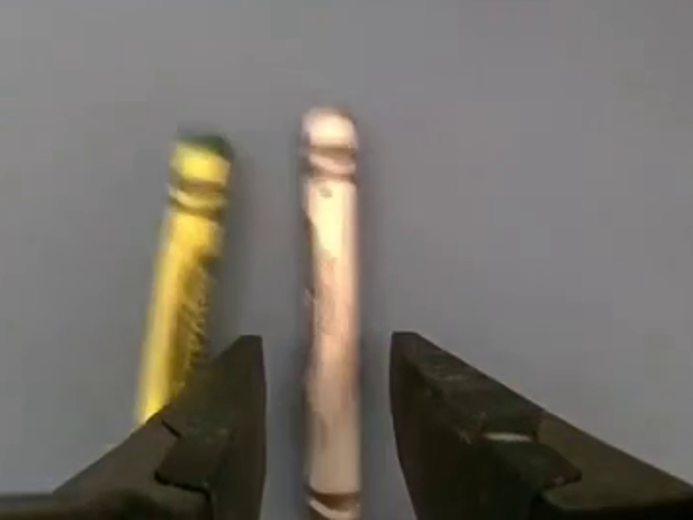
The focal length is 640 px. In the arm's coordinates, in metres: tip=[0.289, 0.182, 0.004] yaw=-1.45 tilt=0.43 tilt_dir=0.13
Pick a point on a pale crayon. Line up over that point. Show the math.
Pale crayon: at (328, 306)
Where the gripper would land: (330, 372)
Offset right in the image ≈ -0.001 m
Offset up in the image ≈ 0.011 m
Image right, in the arm's axes = (cos(yaw), sin(yaw)) = (cos(-1.45), sin(-1.45)) = (0.121, -0.993)
Image up, in the arm's axes = (-sin(yaw), cos(yaw)) = (0.993, 0.121)
Move = offset right × image right + offset up × image up = -0.001 × (0.121, -0.993) + 0.011 × (0.993, 0.121) = (0.011, 0.002) m
New position = tip + move = (0.289, 0.182) + (0.011, 0.002) = (0.300, 0.184) m
Distance to move = √(0.011² + 0.002²) = 0.011 m
Lined up before moving (within 0.02 m)? 0.011 < 0.02, so yes
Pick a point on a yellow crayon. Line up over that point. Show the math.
Yellow crayon: at (178, 285)
Where the gripper would land: (330, 372)
Offset right in the image ≈ -0.026 m
Offset up in the image ≈ 0.014 m
Image right, in the arm's axes = (cos(yaw), sin(yaw)) = (cos(-1.45), sin(-1.45)) = (0.121, -0.993)
Image up, in the arm's axes = (-sin(yaw), cos(yaw)) = (0.993, 0.121)
Move = offset right × image right + offset up × image up = -0.026 × (0.121, -0.993) + 0.014 × (0.993, 0.121) = (0.011, 0.028) m
New position = tip + move = (0.289, 0.182) + (0.011, 0.028) = (0.300, 0.210) m
Distance to move = √(0.011² + 0.028²) = 0.030 m
Lined up before moving (within 0.02 m)? 0.030 ≥ 0.02, so no
